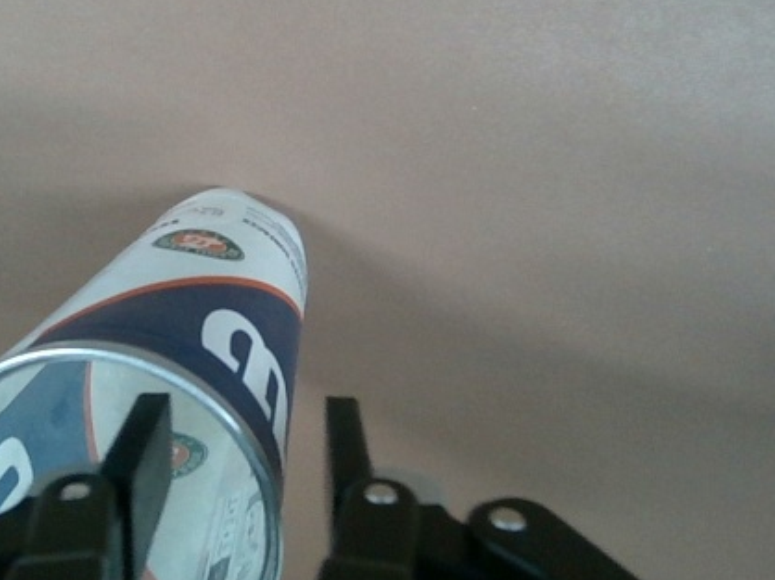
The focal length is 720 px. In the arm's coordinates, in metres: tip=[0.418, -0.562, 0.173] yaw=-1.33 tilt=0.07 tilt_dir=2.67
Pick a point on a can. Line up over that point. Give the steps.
Can: pixel (193, 315)
Going straight down, the gripper lands at: (286, 272)
Offset right in the image ≈ -0.013 m
Offset up in the image ≈ 0.033 m, ignoring height (the point only appears below the landing spot because of the viewpoint)
Image right, in the arm's axes = (cos(yaw), sin(yaw)) = (cos(-1.33), sin(-1.33)) = (0.238, -0.971)
Image up, in the arm's axes = (-sin(yaw), cos(yaw)) = (0.971, 0.238)
Move = offset right · image right + offset up · image up = -0.013 · (0.238, -0.971) + 0.033 · (0.971, 0.238) = (0.029, 0.020) m
Target = tip + move = (0.418, -0.562) + (0.029, 0.020) = (0.447, -0.542) m
Distance to move = √(0.029² + 0.020²) = 0.035 m
Lined up before the move (within 0.02 m)? 0.035 ≥ 0.02, so no
